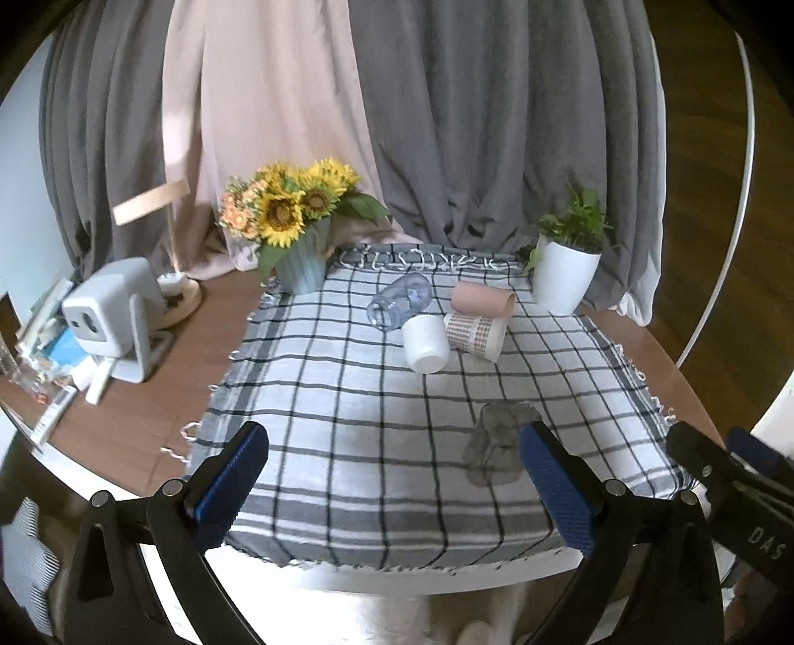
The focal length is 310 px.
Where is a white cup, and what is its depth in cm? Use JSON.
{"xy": [426, 343], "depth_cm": 41.2}
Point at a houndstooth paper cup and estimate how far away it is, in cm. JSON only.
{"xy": [475, 334], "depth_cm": 43.8}
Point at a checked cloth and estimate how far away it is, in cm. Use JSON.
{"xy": [362, 482], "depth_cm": 30.5}
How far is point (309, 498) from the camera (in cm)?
28.5
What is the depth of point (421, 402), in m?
0.400
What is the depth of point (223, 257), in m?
0.708
